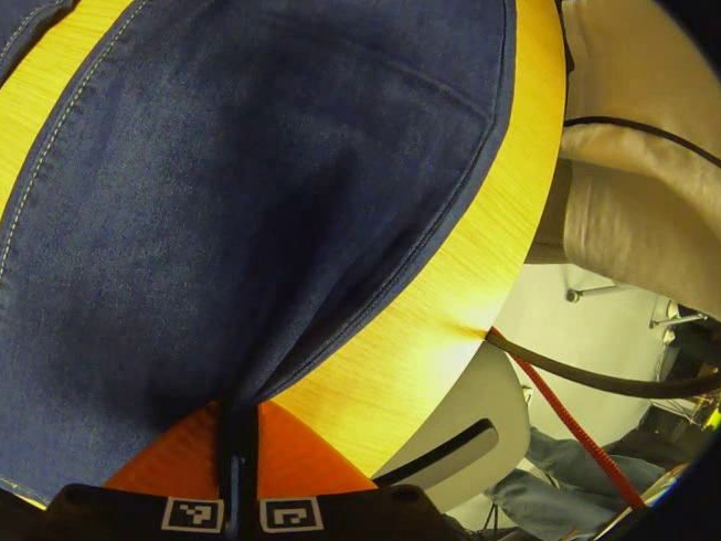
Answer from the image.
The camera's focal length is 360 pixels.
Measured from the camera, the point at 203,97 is 10.0 cm away.
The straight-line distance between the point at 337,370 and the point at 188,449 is 6.1 cm.
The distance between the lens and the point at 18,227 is 8.1 cm.
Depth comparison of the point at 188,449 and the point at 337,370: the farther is the point at 337,370.
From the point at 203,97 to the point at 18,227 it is 8.9 cm.
